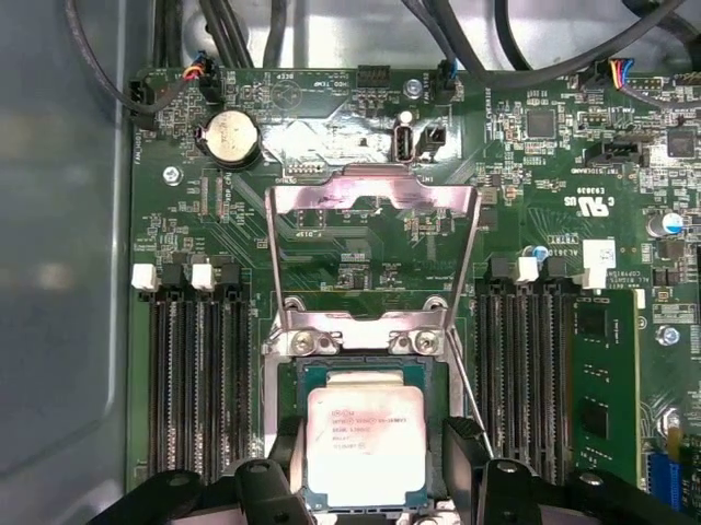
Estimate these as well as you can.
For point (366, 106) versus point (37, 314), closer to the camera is point (37, 314).
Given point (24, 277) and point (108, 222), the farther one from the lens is point (108, 222).
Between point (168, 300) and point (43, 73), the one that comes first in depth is point (43, 73).
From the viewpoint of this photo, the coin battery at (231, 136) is 165 millimeters away.
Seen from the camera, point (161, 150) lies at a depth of 170 millimeters.
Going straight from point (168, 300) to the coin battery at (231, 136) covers 66 millimeters.
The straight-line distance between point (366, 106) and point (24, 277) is 129 millimeters.
